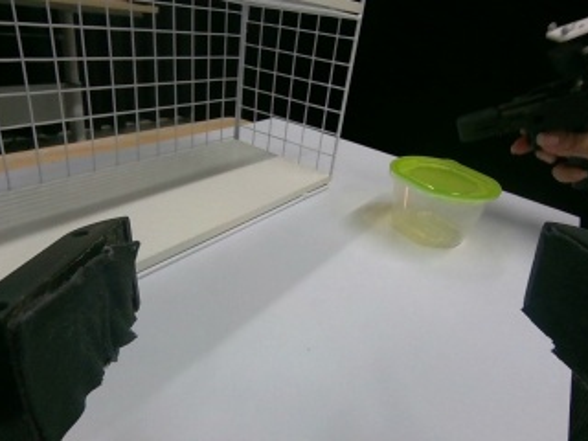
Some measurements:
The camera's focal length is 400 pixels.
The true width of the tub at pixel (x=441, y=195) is 8 cm.
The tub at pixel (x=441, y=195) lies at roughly 34 cm from the camera.
